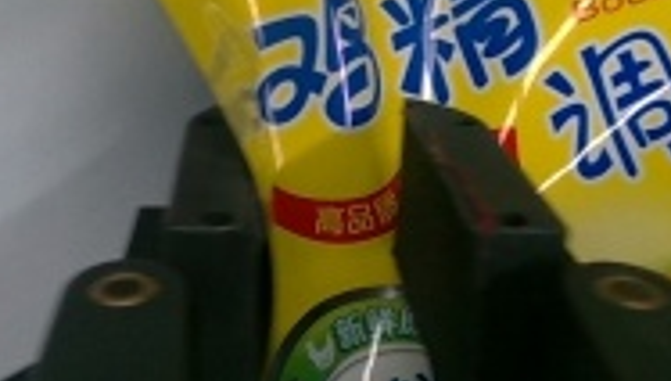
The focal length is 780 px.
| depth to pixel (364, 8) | 0.09 metres. |
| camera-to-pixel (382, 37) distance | 0.09 metres. |
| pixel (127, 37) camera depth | 0.11 metres. |
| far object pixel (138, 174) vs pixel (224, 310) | Pixel (138, 174). |
